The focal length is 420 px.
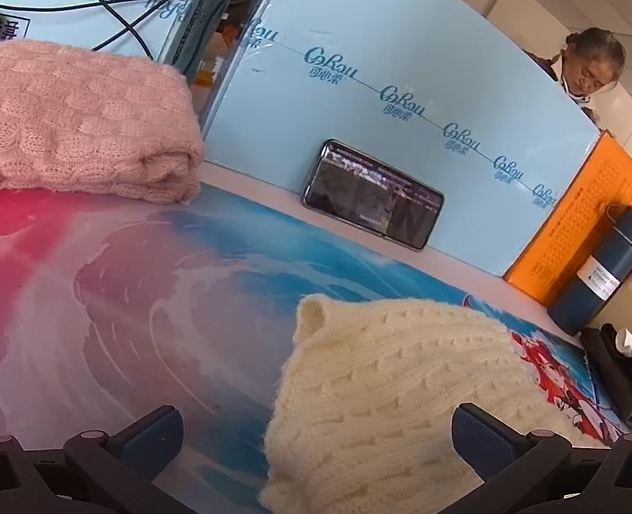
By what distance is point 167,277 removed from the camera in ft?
0.740

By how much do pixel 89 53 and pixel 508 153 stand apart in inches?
18.23

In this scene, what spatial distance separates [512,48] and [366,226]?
275 mm

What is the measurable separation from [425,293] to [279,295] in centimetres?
17.6

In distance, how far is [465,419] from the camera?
115 mm

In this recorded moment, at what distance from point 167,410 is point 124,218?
0.574ft

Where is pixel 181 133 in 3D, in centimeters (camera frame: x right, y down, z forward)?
(-9.3, -8.7, 27.4)

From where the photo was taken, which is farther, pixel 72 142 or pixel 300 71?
pixel 300 71

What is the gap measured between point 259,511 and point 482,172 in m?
0.463

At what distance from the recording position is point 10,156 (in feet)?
0.636

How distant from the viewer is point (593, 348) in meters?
0.514

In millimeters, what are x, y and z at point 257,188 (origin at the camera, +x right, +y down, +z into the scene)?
(-58, -69, 413)

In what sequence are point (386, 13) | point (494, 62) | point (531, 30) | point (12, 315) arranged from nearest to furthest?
point (12, 315) < point (386, 13) < point (494, 62) < point (531, 30)

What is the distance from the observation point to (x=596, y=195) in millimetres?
537

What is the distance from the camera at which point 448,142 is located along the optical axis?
453 mm

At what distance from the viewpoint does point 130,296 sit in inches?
7.84

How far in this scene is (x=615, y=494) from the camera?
5.4 cm

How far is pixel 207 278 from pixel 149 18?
0.910 feet

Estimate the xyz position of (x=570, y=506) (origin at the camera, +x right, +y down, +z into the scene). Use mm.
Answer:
(46, 43, 55)

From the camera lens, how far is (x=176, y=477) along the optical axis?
0.129 meters

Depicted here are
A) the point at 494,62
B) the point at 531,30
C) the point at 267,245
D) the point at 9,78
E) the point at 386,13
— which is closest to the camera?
the point at 9,78

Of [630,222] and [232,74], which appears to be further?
[630,222]
